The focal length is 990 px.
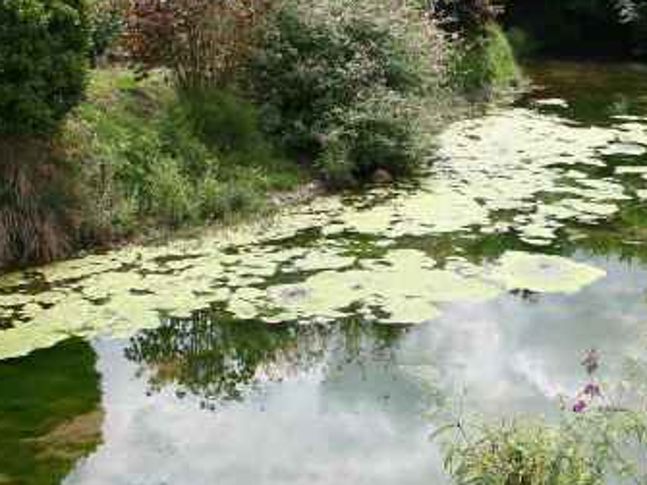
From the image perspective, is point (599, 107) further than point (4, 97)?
Yes

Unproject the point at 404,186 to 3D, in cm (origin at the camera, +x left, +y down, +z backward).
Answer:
(-72, -50, -872)

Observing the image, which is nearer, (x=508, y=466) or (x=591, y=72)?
(x=508, y=466)

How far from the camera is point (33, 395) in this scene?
499cm

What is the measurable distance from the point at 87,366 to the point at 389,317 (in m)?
1.63

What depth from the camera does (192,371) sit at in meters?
5.33

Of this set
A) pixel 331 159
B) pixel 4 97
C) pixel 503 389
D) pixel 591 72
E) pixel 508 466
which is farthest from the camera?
pixel 591 72

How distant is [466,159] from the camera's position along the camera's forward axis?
982 centimetres

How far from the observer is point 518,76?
1579 centimetres

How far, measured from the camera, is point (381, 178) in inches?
349

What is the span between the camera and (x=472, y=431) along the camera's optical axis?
419cm

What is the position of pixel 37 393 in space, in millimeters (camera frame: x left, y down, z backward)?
(1337, 716, -5011)

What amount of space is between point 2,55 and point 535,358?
381cm

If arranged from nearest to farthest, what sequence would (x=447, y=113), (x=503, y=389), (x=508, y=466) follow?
(x=508, y=466) → (x=503, y=389) → (x=447, y=113)

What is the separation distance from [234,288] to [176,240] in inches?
44.1

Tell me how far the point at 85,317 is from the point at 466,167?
466 centimetres

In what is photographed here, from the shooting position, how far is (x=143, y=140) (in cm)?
785

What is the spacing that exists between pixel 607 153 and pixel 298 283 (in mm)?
5197

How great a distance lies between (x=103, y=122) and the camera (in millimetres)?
7871

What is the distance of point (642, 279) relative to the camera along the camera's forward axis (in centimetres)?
636

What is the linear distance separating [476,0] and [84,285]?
8811mm

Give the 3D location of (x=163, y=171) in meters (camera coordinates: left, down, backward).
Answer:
(1.16, -0.53, -7.61)

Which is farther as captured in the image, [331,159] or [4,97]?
[331,159]
